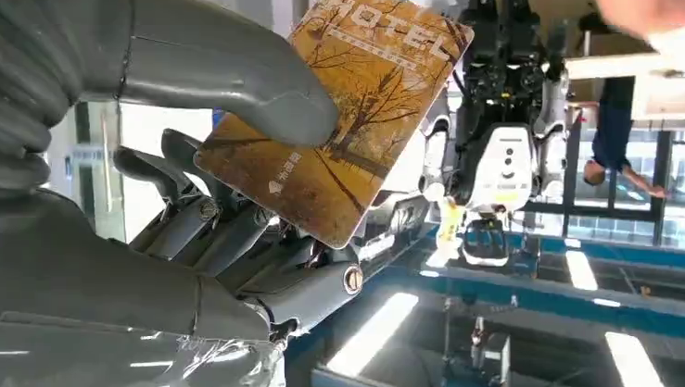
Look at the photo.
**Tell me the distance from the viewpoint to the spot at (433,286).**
458.3 cm

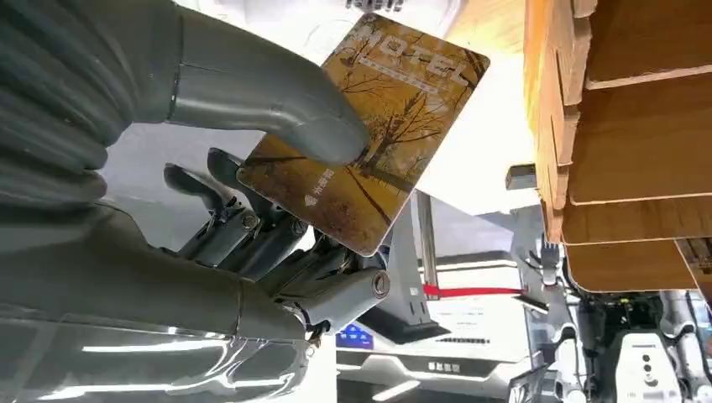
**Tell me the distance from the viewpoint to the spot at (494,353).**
651.6 cm

